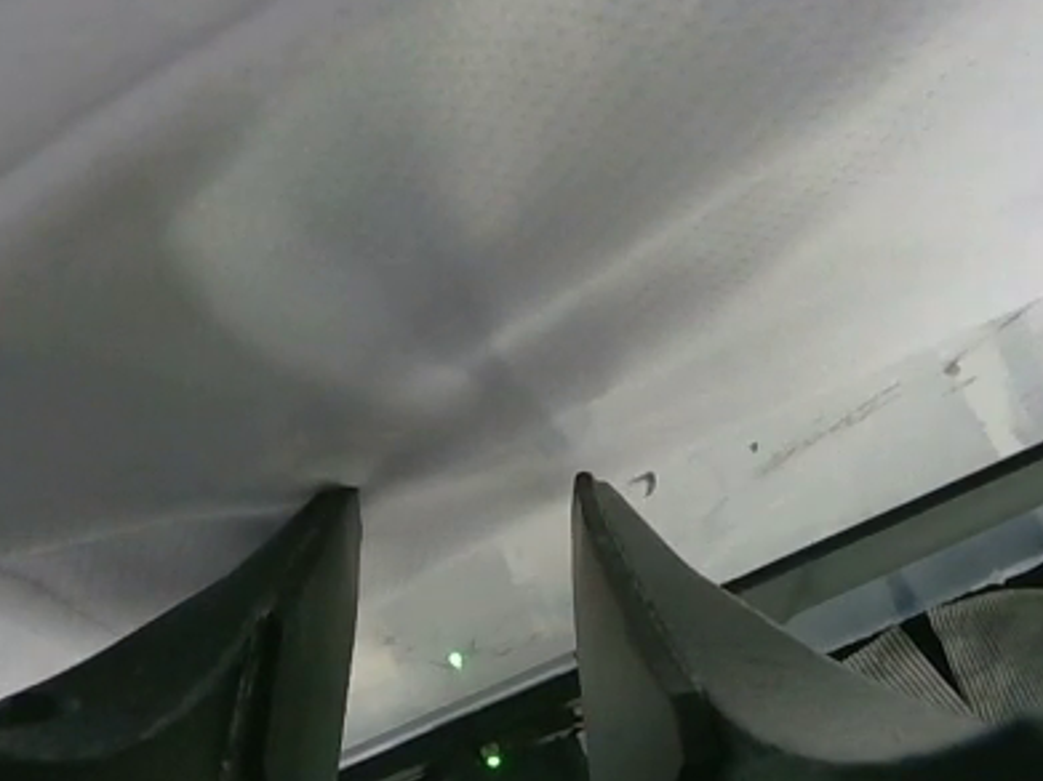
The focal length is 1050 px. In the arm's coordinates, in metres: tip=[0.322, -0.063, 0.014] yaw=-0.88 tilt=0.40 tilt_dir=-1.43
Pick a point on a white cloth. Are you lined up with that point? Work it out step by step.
White cloth: at (526, 99)
Where the gripper would land: (438, 449)
Gap right in the picture ≈ 0.009 m
Gap up in the picture ≈ 0.073 m
Picture right, in the arm's axes = (cos(yaw), sin(yaw)) = (cos(-0.88), sin(-0.88)) = (0.637, -0.771)
Picture up, in the arm's axes = (-sin(yaw), cos(yaw)) = (0.771, 0.637)
Move = gap right · picture right + gap up · picture up = 0.009 · (0.637, -0.771) + 0.073 · (0.771, 0.637) = (0.062, 0.040) m
Target = tip + move = (0.322, -0.063) + (0.062, 0.040) = (0.384, -0.023) m
Distance to move = √(0.062² + 0.040²) = 0.074 m
Lined up (within 0.02 m)? 0.074 ≥ 0.02, so no
